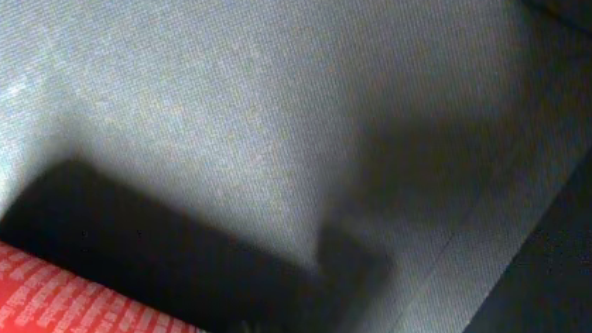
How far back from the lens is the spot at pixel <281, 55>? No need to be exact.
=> about 5 in
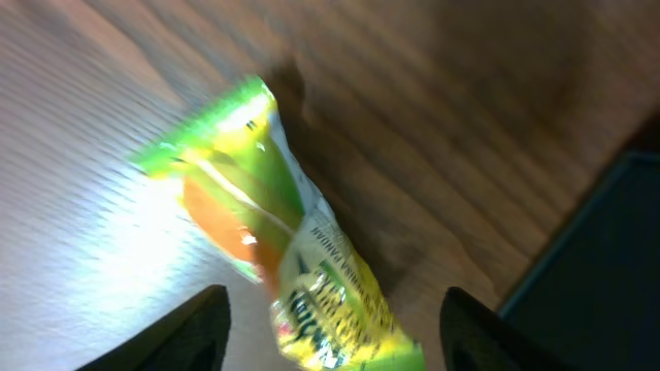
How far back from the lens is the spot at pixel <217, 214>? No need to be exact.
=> about 4 in
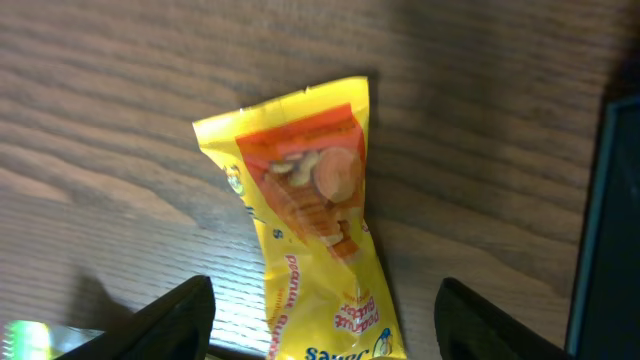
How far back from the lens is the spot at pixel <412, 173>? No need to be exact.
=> about 6 in
